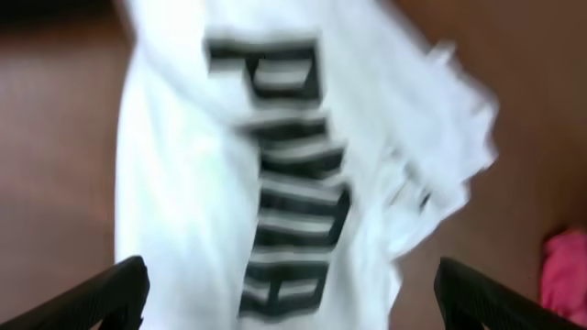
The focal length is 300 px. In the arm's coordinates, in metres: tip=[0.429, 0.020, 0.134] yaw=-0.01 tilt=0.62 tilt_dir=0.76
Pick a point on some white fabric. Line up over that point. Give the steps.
White fabric: at (410, 111)
Where the gripper would land: (202, 202)
Gap right in the picture ≈ 0.223 m
Gap up in the picture ≈ 0.086 m
Picture right, in the arm's axes = (cos(yaw), sin(yaw)) = (cos(-0.01), sin(-0.01)) = (1.000, -0.010)
Picture up, in the arm's axes = (-sin(yaw), cos(yaw)) = (0.010, 1.000)
Move = gap right · picture right + gap up · picture up = 0.223 · (1.000, -0.010) + 0.086 · (0.010, 1.000) = (0.224, 0.084) m
Goal = tip + move = (0.429, 0.020) + (0.224, 0.084) = (0.653, 0.104) m
Distance to move = √(0.224² + 0.084²) = 0.239 m
Already lined up (within 0.02 m)? 0.239 ≥ 0.02, so no
